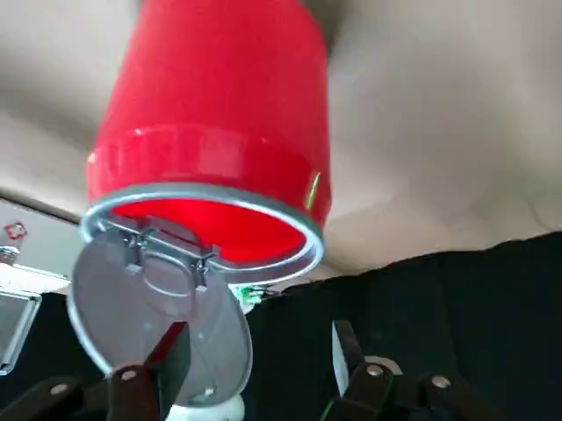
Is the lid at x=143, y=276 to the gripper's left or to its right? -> Left
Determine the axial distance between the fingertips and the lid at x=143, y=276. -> 0.067 m
